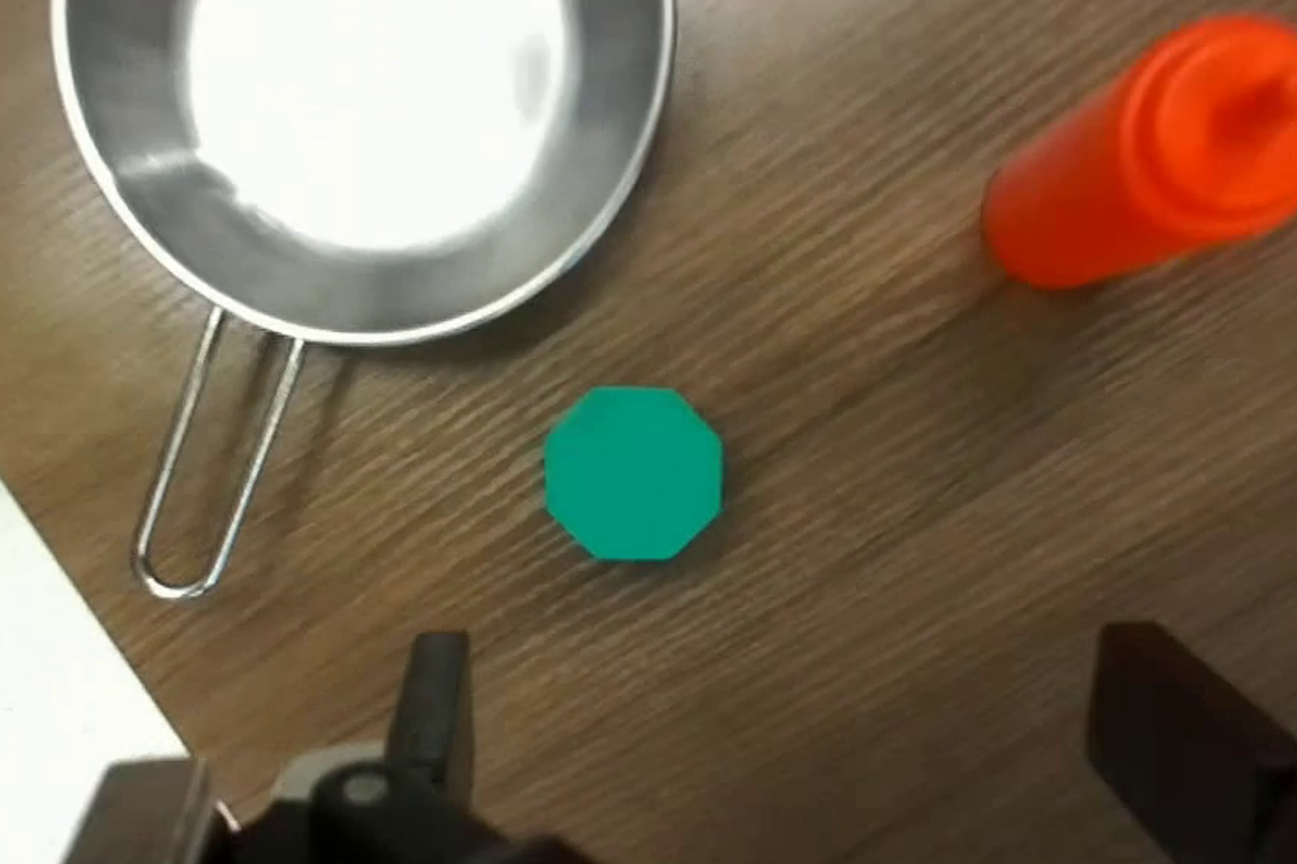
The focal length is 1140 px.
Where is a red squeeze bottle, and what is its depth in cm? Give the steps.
Pixel: (1166, 158)
Opposite edges: (1135, 62), (1191, 253)
Size in the image = √((1191 - 1135)² + (253 - 62)²) = 199 px
Actual size ≈ 3.3 cm
Depth = focal length · actual size / size in the image = 1140 · 3.3 / 199 = 18.9 cm
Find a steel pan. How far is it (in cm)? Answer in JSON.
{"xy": [364, 147], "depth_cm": 27.8}
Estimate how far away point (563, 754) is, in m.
0.30
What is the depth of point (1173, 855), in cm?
13.9
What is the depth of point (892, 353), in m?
0.28
